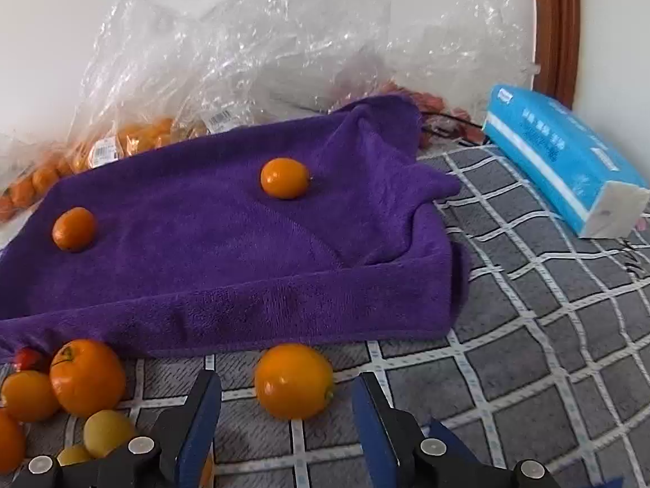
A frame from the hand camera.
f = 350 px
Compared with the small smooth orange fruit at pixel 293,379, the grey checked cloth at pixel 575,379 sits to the right in the photo.
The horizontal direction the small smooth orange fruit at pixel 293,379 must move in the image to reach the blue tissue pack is right.
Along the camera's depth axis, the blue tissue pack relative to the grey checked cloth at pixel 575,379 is farther.
